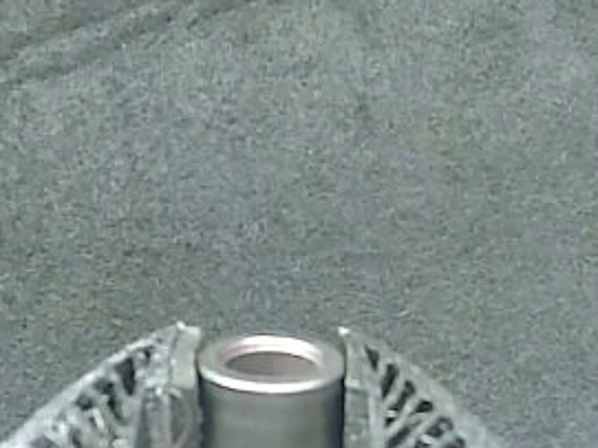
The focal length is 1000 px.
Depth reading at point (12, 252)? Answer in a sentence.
The distance from the camera to point (12, 252) comes out to 219 millimeters.
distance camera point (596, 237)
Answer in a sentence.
The distance from the camera to point (596, 237) comes out to 198 millimeters.
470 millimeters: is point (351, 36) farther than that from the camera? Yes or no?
no
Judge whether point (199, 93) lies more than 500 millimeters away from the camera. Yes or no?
no
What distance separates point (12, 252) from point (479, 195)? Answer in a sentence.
Between point (12, 252) and point (479, 195), the distance is 101 millimeters.
